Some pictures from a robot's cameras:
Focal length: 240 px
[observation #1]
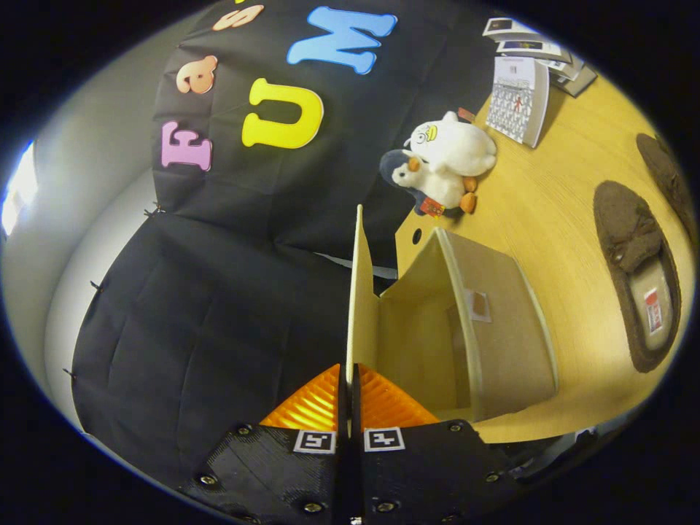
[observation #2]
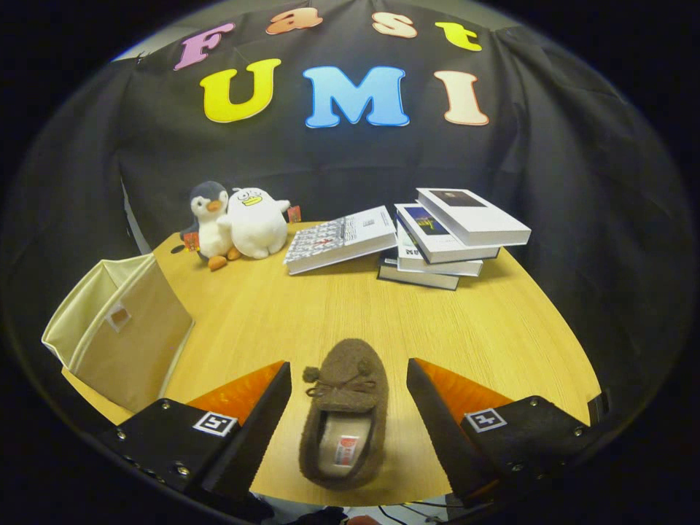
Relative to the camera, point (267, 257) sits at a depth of 56 centimeters.
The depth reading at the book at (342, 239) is 48 centimeters.
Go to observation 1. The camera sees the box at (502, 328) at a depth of 20 centimeters.
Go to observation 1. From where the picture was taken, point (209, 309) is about 73 centimeters away.
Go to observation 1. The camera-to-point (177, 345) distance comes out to 60 centimeters.
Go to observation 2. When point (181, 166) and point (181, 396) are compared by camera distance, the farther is point (181, 166).
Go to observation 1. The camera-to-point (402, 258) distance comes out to 81 centimeters.
